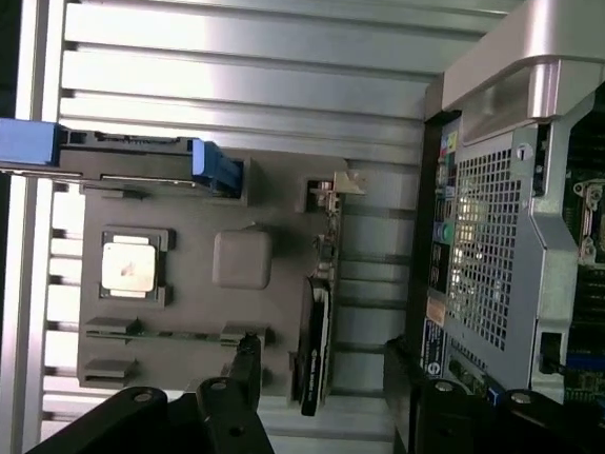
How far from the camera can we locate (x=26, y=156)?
19.3 centimetres

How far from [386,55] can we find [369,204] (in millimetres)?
129

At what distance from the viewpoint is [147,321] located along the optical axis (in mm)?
352

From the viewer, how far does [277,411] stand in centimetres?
36.6

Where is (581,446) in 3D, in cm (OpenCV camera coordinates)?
(5.3, 4.1, 7.7)

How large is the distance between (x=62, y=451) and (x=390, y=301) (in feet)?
1.027

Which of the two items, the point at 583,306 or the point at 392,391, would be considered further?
the point at 583,306

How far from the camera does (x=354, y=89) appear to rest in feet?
1.160

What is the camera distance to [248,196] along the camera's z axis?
1.038 feet

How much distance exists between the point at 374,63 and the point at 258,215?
0.163 m

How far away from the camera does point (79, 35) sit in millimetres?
347

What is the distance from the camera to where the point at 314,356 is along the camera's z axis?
280mm

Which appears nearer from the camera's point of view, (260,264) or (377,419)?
(260,264)

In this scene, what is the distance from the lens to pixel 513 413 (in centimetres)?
9.1

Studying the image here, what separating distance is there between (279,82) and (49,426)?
0.358 metres

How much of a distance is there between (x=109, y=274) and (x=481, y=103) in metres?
0.313

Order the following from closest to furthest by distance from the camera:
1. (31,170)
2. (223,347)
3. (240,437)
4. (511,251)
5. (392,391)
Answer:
(240,437), (392,391), (31,170), (511,251), (223,347)

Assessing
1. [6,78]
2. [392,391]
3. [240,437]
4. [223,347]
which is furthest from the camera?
[6,78]

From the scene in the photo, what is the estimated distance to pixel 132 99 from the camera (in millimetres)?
353

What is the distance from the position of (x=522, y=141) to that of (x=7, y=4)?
4.901 feet

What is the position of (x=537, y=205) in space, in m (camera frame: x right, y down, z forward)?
(0.118, -0.011, 0.205)

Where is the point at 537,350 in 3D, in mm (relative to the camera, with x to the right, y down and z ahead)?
(111, 58, 194)
